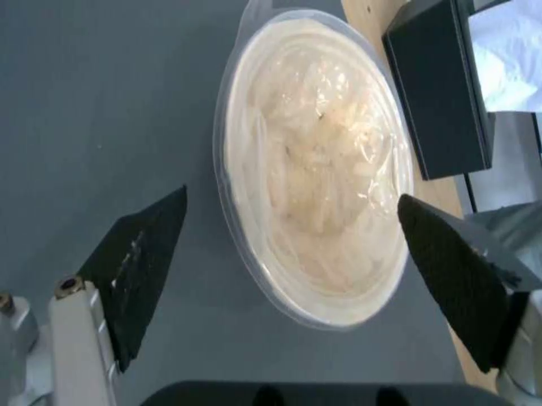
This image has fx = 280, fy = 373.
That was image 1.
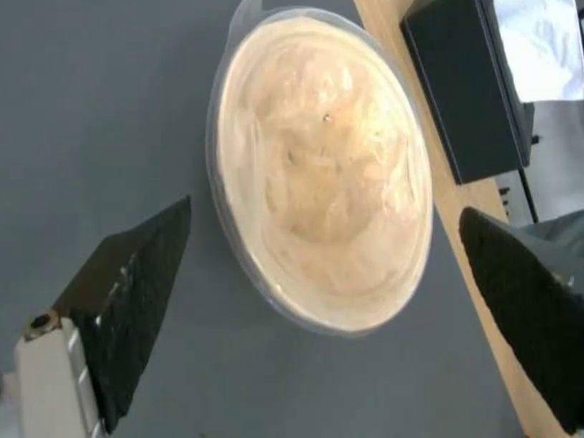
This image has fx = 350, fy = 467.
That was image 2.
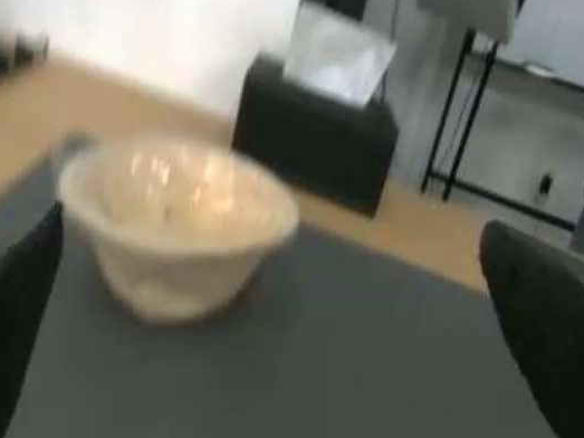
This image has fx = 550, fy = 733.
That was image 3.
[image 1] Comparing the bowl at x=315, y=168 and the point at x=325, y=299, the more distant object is the bowl at x=315, y=168.
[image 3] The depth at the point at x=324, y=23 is 713 millimetres.
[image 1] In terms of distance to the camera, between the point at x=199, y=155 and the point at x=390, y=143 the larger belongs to the point at x=390, y=143.
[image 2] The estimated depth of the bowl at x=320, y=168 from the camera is 269 millimetres.
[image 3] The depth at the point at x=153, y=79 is 851 millimetres.
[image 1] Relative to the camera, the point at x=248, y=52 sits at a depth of 133 millimetres.
